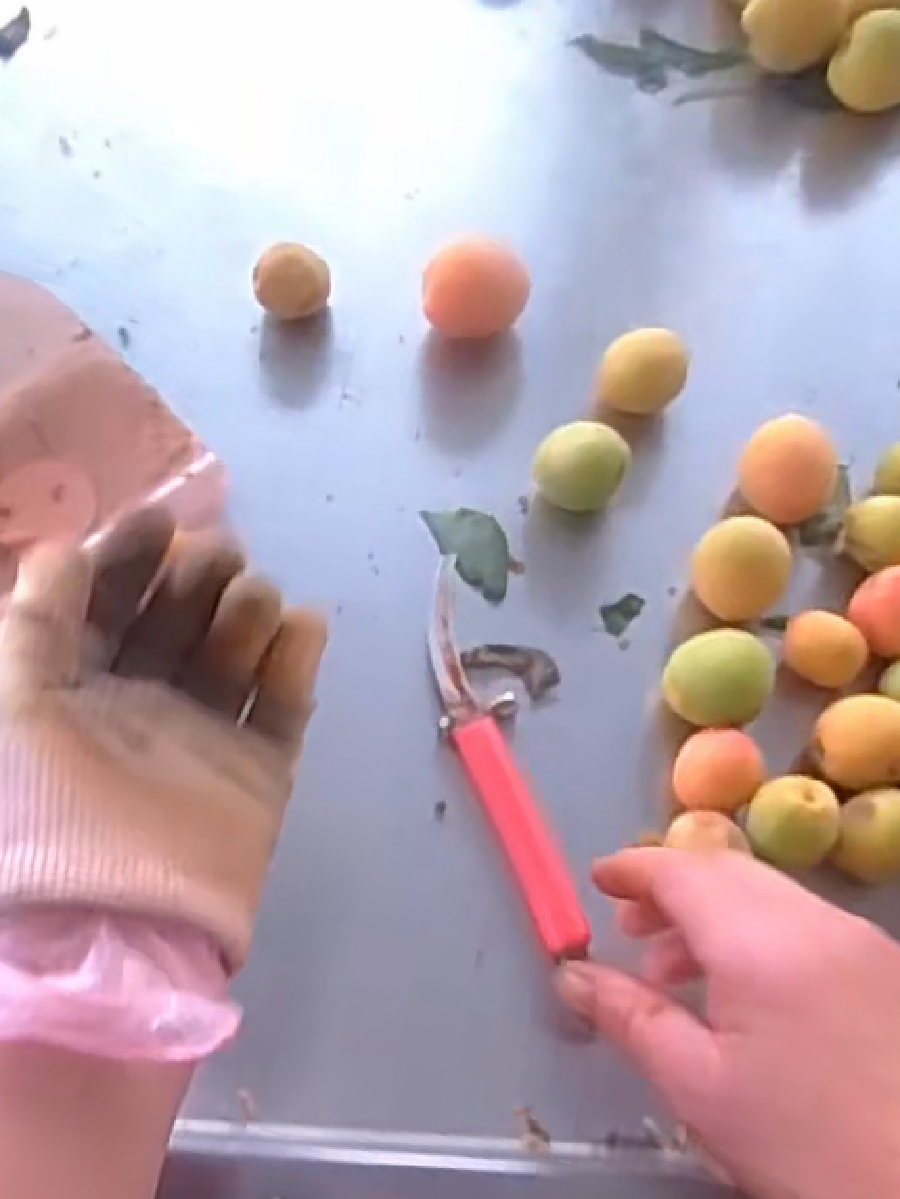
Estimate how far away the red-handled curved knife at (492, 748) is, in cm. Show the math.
Opposite edges: (437, 568), (584, 958)
Physical size parallel to the image plane ≈ 16.6 cm
Size in the image = √((584 − 437)² + (958 − 568)²) = 417 px
Focal length ≈ 1110 px
Depth = focal length × physical size ÷ size in the image = 1110 × 16.6 ÷ 417 = 44.2 cm
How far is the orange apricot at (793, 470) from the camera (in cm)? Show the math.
Opposite edges: (787, 414), (787, 527)
Physical size parallel to the image plane ≈ 4.8 cm
Size in the image = 527 − 414 = 113 px
Depth = focal length × physical size ÷ size in the image = 1110 × 4.8 ÷ 113 = 47.2 cm
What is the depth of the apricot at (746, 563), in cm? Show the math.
Opposite edges: (742, 514), (742, 624)
Physical size parallel to the image plane ≈ 4.5 cm
Size in the image = 624 − 514 = 110 px
Depth = focal length × physical size ÷ size in the image = 1110 × 4.5 ÷ 110 = 45.4 cm
